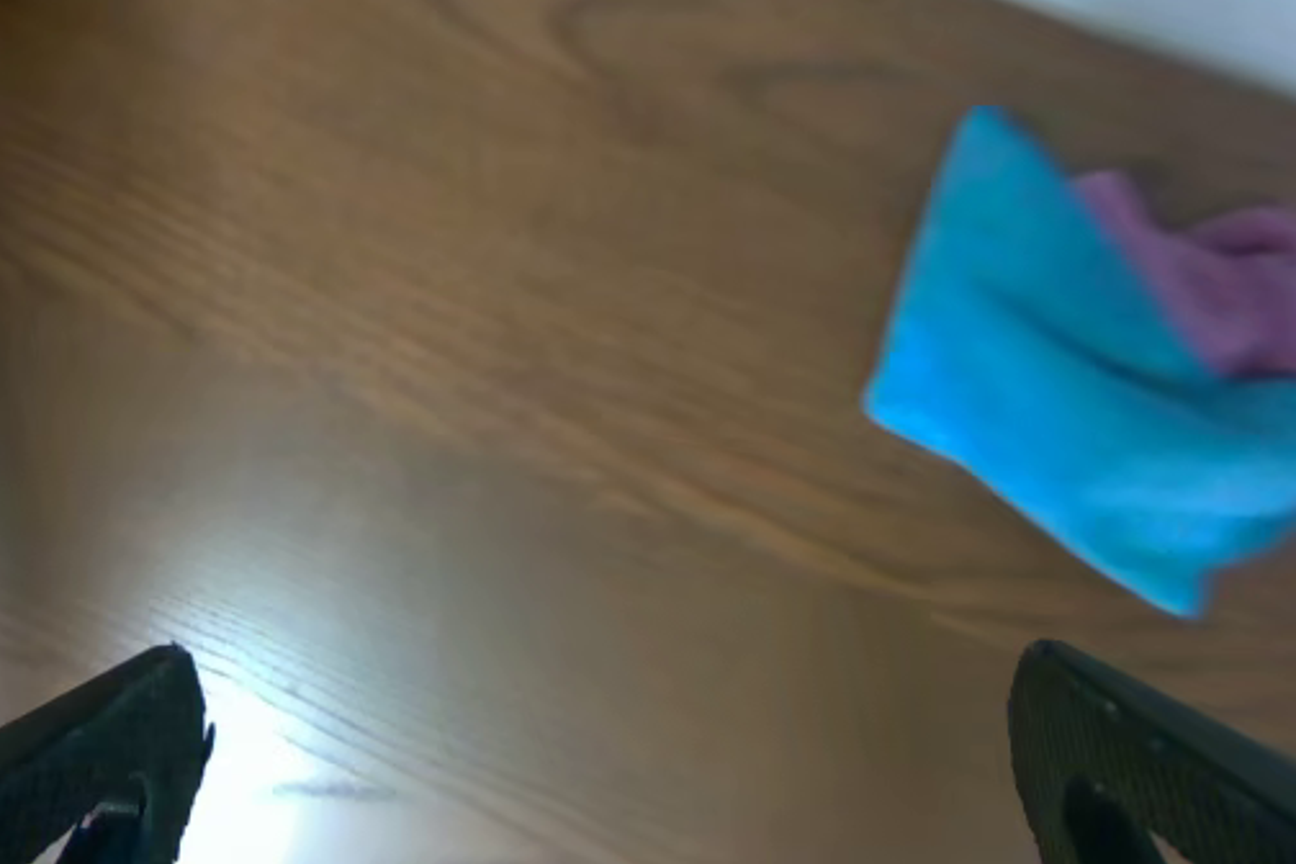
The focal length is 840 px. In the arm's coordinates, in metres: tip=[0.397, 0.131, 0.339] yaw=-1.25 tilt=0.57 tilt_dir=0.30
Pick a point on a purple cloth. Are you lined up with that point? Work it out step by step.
Purple cloth: pixel (1240, 289)
Spot straight below the gripper: (586, 559)
Gap right in the picture ≈ 0.315 m
Gap up in the picture ≈ 0.134 m
Picture right, in the arm's axes = (cos(yaw), sin(yaw)) = (cos(-1.25), sin(-1.25)) = (0.315, -0.949)
Picture up, in the arm's axes = (-sin(yaw), cos(yaw)) = (0.949, 0.315)
Move = gap right × picture right + gap up × picture up = 0.315 × (0.315, -0.949) + 0.134 × (0.949, 0.315) = (0.226, -0.257) m
New position = tip + move = (0.397, 0.131) + (0.226, -0.257) = (0.623, -0.126) m
Distance to move = √(0.226² + (-0.257)²) = 0.342 m
Lined up (within 0.02 m)? 0.342 ≥ 0.02, so no
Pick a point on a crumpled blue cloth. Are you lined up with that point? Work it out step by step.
Crumpled blue cloth: pixel (1078, 405)
Spot straight below the gripper: (586, 559)
Gap right in the picture ≈ 0.234 m
Gap up in the picture ≈ 0.077 m
Picture right, in the arm's axes = (cos(yaw), sin(yaw)) = (cos(-1.25), sin(-1.25)) = (0.315, -0.949)
Picture up, in the arm's axes = (-sin(yaw), cos(yaw)) = (0.949, 0.315)
Move = gap right × picture right + gap up × picture up = 0.234 × (0.315, -0.949) + 0.077 × (0.949, 0.315) = (0.147, -0.198) m
New position = tip + move = (0.397, 0.131) + (0.147, -0.198) = (0.544, -0.067) m
Distance to move = √(0.147² + (-0.198)²) = 0.247 m
Lined up (within 0.02 m)? 0.247 ≥ 0.02, so no
